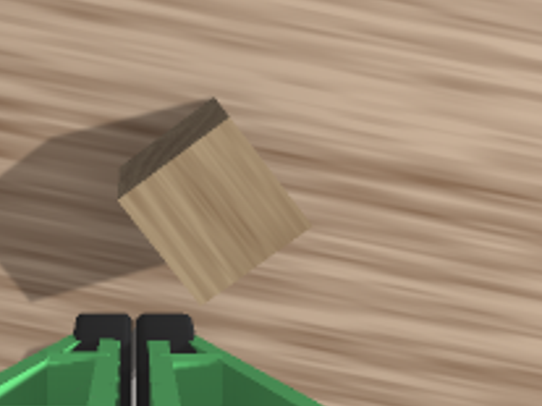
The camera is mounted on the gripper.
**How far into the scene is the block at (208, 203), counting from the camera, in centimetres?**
roughly 22.2 cm

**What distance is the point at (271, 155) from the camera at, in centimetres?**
roughly 26.4 cm

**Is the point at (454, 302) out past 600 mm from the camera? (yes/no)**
no

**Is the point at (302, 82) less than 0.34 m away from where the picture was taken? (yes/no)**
yes

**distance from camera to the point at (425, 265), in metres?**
roughly 0.285 m

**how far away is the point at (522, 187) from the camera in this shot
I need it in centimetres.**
roughly 28.3 cm

